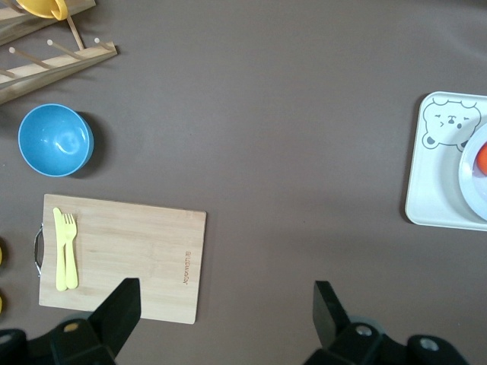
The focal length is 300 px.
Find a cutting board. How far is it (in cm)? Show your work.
Pixel: (151, 243)
Opposite edges: (44, 250), (200, 268)
Size in pixels = sqrt((200 - 44)**2 + (268 - 250)**2) = 157 px
Physical size ~ 32.3 cm
Distance = focal length * physical size / size in pixels = 300 * 32.3 / 157 = 61.7 cm
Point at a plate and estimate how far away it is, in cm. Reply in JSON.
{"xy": [472, 180], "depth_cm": 59.5}
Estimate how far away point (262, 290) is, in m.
0.618
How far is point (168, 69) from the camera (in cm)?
58.3
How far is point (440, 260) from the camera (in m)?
0.611
